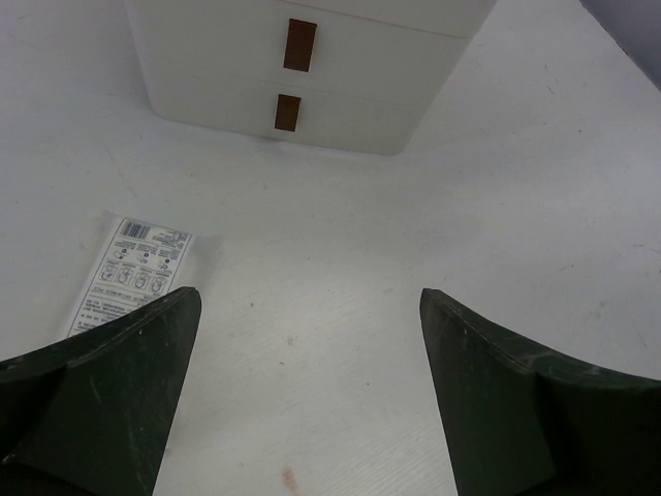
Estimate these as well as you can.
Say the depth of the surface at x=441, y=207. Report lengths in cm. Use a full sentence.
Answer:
From the lens, the surface at x=441, y=207 is about 42.7 cm away.
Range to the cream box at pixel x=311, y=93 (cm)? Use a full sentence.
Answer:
The distance from the camera to the cream box at pixel x=311, y=93 is 35.8 cm.
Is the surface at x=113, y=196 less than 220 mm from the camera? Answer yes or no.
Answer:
no
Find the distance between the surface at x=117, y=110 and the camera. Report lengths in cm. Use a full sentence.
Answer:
The estimated depth of the surface at x=117, y=110 from the camera is 39.3 cm.
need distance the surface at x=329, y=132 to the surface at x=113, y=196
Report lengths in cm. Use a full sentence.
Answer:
The surface at x=113, y=196 lies at a distance from the surface at x=329, y=132 of about 21.1 cm.
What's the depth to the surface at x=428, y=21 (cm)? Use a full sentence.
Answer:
The z-distance from the camera to the surface at x=428, y=21 is 29.2 cm.
